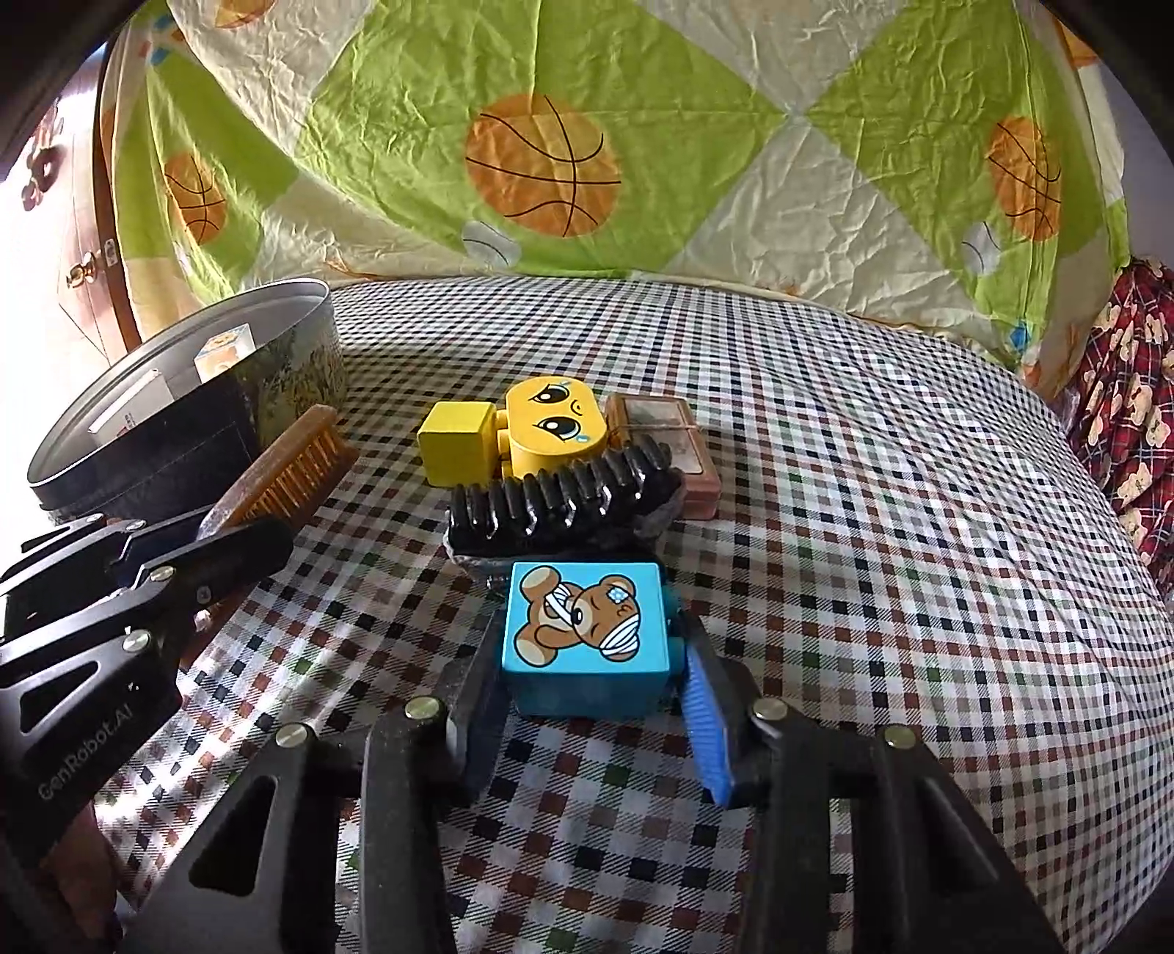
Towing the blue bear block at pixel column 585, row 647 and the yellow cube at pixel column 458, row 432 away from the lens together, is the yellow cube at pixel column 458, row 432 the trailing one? No.
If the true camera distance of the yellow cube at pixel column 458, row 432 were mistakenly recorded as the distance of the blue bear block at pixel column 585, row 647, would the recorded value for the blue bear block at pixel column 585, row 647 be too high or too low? Too high.
